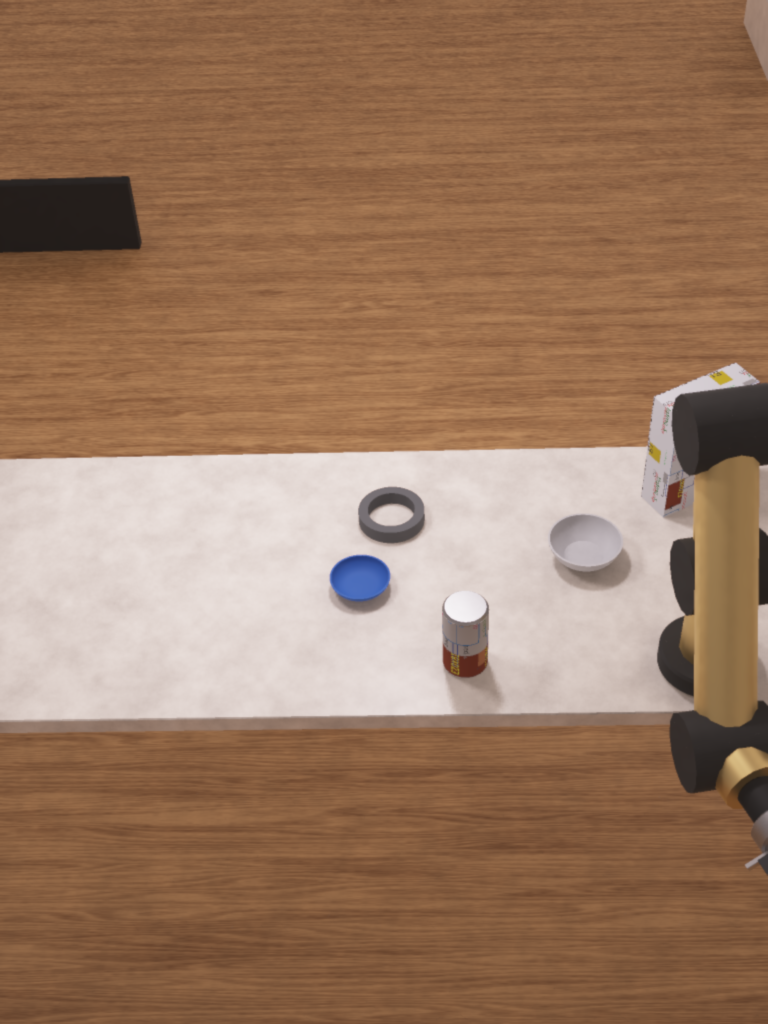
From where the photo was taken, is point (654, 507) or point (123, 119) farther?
point (123, 119)

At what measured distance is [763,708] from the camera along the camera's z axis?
1.721 m

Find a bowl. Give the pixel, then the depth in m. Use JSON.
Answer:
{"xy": [360, 577], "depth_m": 2.093}

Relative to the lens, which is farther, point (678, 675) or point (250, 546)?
point (250, 546)

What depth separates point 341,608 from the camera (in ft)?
6.737

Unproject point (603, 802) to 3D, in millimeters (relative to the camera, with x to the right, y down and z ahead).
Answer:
(410, 543, 2516)

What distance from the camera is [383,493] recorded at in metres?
2.199

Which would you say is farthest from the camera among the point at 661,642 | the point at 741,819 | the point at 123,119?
the point at 123,119

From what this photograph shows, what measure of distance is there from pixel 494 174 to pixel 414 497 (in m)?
2.238

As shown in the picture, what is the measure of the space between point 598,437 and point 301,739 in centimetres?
111.0

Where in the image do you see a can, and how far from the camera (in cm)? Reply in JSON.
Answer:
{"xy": [465, 634], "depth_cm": 187.5}

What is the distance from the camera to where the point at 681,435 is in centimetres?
173.4

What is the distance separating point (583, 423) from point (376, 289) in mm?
785

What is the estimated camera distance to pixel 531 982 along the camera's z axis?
7.438 ft

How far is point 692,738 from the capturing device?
5.553ft

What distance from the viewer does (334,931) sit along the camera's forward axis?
2.348 m

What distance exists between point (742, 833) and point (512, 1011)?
21.70 inches

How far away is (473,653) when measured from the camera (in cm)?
190.6

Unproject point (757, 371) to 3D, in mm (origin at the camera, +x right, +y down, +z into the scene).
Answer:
(948, -357, 3418)
